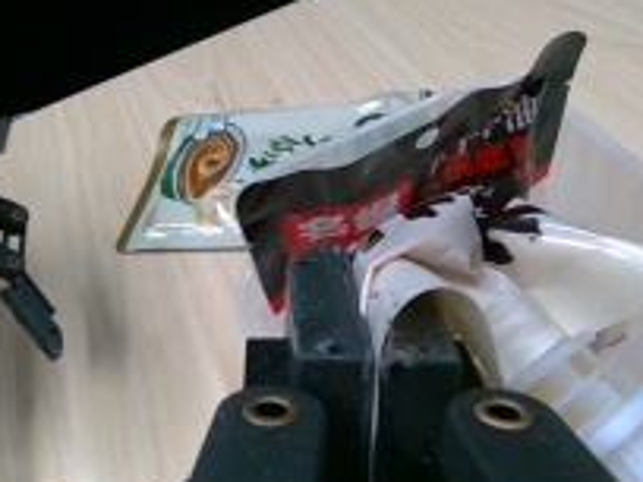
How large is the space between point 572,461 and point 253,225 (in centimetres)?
14.4

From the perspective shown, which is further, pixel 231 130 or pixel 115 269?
pixel 231 130

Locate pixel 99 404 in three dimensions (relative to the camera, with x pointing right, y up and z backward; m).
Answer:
(-0.108, -0.079, -0.324)

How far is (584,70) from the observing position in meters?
0.425

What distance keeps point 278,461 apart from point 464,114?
0.159m

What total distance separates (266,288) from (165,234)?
0.185 m

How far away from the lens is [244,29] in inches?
21.37

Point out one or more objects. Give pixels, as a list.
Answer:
- snack packets [401,196]

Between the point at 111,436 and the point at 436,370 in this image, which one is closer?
the point at 436,370

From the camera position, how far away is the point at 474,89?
0.647 feet

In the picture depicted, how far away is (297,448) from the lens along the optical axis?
0.207ft

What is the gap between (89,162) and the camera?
0.464 meters

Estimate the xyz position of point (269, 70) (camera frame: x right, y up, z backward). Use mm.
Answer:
(-38, 123, -495)

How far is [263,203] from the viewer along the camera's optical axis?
0.633ft

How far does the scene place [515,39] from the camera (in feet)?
1.509

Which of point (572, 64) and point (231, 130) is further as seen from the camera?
point (231, 130)

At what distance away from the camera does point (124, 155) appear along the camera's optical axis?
459 mm

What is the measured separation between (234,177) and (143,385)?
0.451 ft
